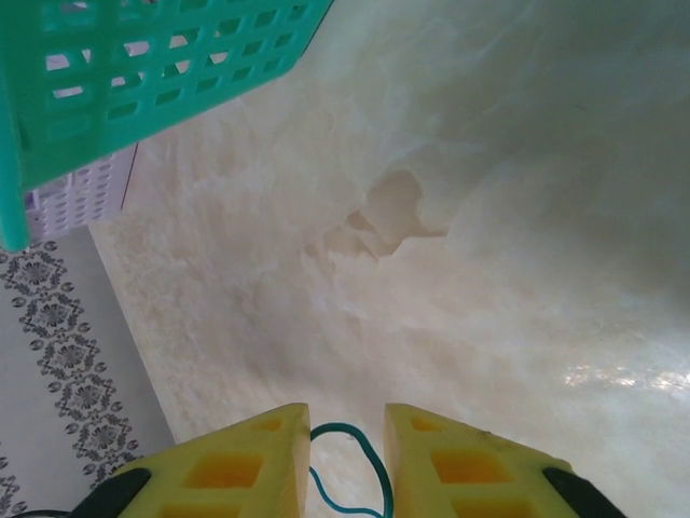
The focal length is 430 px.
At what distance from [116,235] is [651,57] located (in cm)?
47.5

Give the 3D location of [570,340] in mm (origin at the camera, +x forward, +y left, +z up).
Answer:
(117, -62, -21)

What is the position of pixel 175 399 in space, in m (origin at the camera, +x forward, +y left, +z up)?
(0.489, 0.197, -0.158)

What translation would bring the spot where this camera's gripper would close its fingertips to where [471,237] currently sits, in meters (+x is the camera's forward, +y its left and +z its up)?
(0.036, -0.038, 0.043)

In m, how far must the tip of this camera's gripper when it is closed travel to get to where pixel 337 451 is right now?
0.16

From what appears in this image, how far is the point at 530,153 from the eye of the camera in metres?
0.11

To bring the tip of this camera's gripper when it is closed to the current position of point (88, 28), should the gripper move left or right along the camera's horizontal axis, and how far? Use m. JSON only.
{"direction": "left", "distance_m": 0.045}

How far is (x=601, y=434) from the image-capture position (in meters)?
0.12

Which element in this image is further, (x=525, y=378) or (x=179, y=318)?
(x=179, y=318)

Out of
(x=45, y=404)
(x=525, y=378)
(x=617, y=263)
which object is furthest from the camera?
(x=45, y=404)

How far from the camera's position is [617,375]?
110 mm

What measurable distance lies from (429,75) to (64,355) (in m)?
0.62

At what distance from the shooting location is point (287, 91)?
17.1cm

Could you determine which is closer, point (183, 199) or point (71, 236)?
point (183, 199)

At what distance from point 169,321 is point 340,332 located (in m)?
0.26

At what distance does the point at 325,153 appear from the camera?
6.56 inches

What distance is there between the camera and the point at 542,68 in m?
0.10

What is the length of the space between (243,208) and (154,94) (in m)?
0.12

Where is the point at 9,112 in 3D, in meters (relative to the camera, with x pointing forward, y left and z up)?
(0.064, 0.051, 0.023)

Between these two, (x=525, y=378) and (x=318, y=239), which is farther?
(x=318, y=239)

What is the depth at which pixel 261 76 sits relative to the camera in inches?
5.67

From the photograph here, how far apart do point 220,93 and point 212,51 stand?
24mm

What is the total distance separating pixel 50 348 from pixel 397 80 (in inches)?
24.02

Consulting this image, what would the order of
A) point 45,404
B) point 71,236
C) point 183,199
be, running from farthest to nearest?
point 71,236 > point 45,404 > point 183,199

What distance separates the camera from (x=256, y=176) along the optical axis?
209mm

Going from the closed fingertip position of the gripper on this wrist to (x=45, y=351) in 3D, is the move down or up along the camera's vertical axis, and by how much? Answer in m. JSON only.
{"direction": "down", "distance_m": 0.080}

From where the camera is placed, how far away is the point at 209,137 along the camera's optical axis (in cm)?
23.2
